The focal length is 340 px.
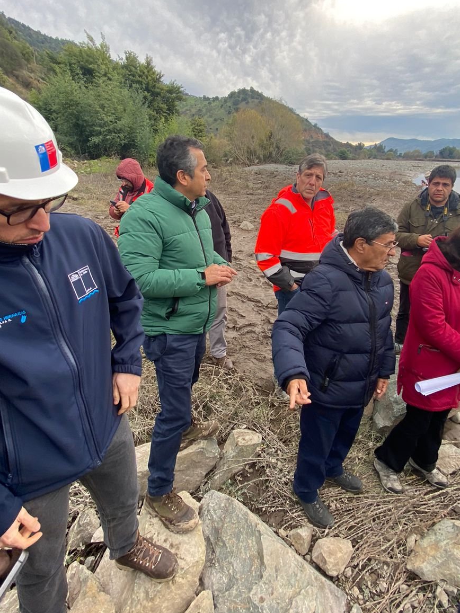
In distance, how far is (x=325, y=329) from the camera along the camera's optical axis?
1751 mm

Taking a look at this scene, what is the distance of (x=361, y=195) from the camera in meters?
12.7

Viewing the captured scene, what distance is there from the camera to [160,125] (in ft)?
69.4

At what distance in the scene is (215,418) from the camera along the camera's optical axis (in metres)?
2.73

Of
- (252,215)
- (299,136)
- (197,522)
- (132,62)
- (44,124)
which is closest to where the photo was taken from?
(44,124)

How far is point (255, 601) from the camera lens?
1.56 m

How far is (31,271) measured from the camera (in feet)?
3.37

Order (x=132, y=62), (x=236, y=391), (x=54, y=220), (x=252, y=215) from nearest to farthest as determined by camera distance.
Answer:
(x=54, y=220), (x=236, y=391), (x=252, y=215), (x=132, y=62)

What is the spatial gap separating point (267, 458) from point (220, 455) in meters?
0.32

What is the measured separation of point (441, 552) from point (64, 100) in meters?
21.6

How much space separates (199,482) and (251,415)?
0.64m

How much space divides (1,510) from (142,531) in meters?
1.02

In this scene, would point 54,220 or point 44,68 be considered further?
point 44,68

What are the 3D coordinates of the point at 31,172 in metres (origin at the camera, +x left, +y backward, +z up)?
(0.54, -0.92, 0.37)

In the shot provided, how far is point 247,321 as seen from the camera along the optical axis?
14.3 feet

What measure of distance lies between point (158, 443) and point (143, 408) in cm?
100

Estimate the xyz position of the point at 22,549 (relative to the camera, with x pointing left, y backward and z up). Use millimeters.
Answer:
(598, -1112, -694)

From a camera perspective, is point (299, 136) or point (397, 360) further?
point (299, 136)

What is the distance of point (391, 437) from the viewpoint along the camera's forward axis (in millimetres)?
2278

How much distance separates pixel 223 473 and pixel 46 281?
1.77 metres

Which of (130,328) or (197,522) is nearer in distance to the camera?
(130,328)

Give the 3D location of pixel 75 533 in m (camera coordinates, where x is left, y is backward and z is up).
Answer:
(0.77, -1.89, -1.12)

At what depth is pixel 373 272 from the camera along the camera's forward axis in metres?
1.73
